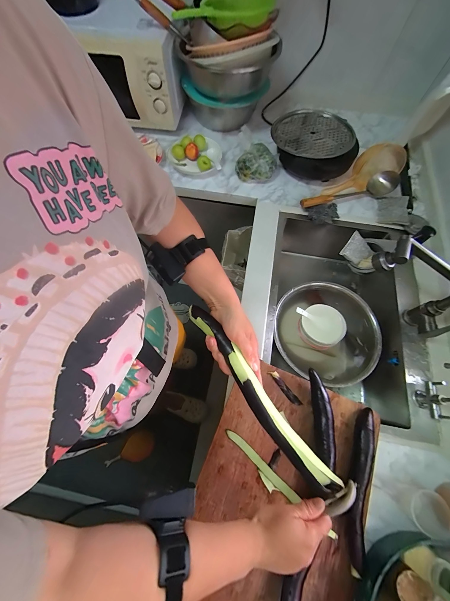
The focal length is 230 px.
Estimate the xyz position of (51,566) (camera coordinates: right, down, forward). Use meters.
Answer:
(-0.161, 0.246, 0.216)

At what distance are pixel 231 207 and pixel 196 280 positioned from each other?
62.0 cm

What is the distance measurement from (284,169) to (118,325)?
862 mm

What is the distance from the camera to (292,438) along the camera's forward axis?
385mm

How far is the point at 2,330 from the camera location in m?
0.172

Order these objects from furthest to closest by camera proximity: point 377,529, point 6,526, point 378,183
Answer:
point 378,183, point 377,529, point 6,526

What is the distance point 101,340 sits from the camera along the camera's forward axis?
0.791 ft

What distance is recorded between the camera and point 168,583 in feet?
0.823

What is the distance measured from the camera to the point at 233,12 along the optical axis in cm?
67.3

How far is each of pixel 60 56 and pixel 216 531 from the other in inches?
20.44

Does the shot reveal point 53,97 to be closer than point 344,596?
Yes

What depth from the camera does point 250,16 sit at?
68.4cm

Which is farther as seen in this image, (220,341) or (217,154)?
(217,154)

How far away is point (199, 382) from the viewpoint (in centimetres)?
148.4

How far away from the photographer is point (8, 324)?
0.174 m

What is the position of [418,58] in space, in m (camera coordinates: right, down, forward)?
(0.662, -0.825, 0.796)

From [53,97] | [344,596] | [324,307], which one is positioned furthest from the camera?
[324,307]

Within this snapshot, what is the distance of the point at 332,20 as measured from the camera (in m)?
0.856

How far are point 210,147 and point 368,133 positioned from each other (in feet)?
2.128

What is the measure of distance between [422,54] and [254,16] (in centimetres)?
57.9

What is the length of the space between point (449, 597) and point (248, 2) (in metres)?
1.427

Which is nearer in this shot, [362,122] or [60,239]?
[60,239]

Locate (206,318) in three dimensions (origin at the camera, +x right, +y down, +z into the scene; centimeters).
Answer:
(-3.4, 3.3, 42.6)
